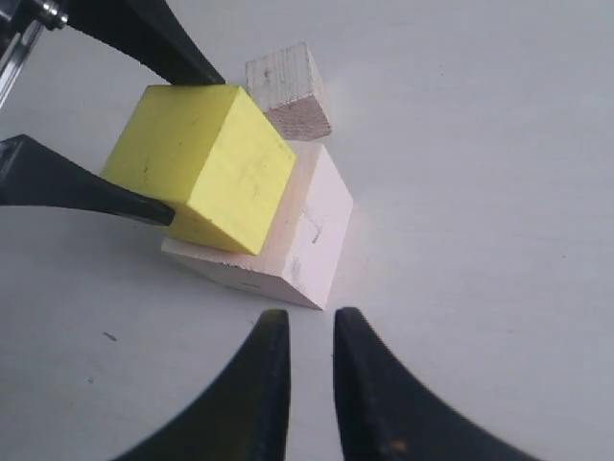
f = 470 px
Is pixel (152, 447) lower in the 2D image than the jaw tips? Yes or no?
Yes.
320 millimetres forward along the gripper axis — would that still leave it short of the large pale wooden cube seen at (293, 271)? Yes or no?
No
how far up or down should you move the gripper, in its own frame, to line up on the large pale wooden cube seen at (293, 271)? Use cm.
You'd move 4.6 centimetres down.
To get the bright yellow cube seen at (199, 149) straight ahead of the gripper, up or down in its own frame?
Move the gripper up.
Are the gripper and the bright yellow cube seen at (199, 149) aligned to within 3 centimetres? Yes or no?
No
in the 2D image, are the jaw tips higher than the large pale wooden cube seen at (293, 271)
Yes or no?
No.
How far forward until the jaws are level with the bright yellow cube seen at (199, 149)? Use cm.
That'd be 10.1 centimetres.
